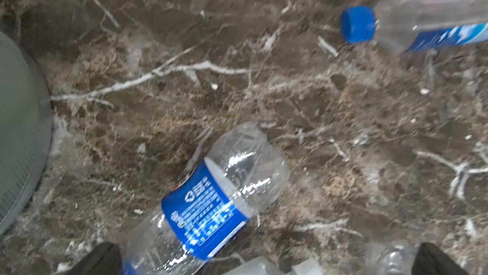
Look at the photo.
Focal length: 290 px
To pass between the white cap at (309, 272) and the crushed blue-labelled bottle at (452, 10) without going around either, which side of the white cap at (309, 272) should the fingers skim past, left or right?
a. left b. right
b.
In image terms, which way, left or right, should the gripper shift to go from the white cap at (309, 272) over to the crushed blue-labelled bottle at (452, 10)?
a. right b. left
a.
